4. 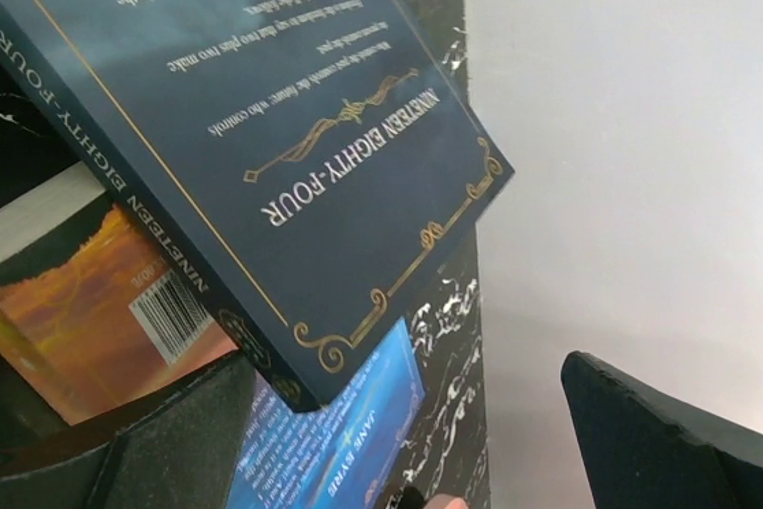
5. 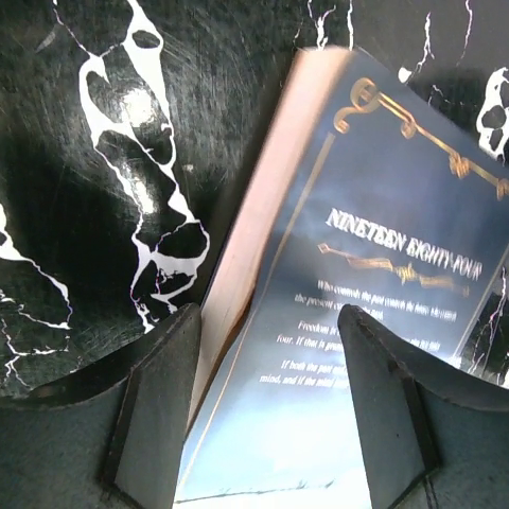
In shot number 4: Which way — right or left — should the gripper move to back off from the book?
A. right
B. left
A. right
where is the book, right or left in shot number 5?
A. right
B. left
A. right
